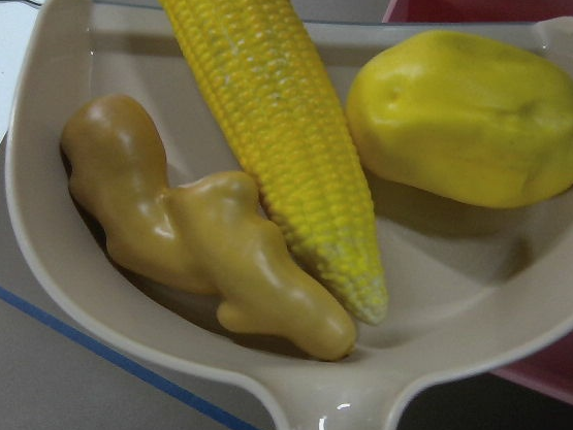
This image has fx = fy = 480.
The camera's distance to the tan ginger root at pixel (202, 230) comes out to 15.3 cm.
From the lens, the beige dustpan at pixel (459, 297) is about 18.8 cm away.
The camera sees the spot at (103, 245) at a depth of 17.5 cm.
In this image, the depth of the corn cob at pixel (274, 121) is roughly 17.0 cm.
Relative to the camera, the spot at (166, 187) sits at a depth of 17.0 cm.
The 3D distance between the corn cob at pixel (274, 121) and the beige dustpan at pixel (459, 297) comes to 10.0 cm.
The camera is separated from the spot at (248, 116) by 17.3 cm.
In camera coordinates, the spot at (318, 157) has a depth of 16.8 cm.
